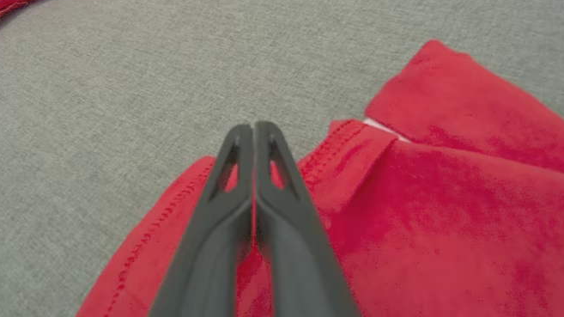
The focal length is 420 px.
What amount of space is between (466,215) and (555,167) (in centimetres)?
3.0

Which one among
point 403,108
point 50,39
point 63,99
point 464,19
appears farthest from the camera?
point 50,39

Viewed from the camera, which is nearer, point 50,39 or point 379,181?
point 379,181

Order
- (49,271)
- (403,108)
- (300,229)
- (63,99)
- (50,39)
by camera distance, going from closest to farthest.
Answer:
(300,229), (403,108), (49,271), (63,99), (50,39)

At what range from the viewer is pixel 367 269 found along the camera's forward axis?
0.121 m

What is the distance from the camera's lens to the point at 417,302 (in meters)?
0.113

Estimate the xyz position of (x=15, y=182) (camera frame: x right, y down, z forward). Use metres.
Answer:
(-0.141, 0.014, 0.213)

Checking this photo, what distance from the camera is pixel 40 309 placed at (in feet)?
0.565

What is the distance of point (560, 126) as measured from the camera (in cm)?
13.1

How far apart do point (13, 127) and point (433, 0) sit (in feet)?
0.824

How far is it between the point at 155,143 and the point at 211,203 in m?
0.135

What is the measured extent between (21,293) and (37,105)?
0.387ft

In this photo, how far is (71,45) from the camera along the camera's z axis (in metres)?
0.273

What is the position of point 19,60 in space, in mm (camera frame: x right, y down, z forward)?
(-188, -69, 279)

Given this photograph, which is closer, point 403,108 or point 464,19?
point 403,108

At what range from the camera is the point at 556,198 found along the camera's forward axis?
0.376 ft

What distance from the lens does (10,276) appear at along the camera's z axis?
184 mm

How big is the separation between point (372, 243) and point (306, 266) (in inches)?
2.39

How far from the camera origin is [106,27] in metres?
0.276

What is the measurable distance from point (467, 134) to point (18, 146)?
0.225 meters

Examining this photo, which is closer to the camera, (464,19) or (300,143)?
(300,143)

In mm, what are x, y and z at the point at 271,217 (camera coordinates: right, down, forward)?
(-2, 10, 77)

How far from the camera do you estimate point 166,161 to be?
0.648 ft
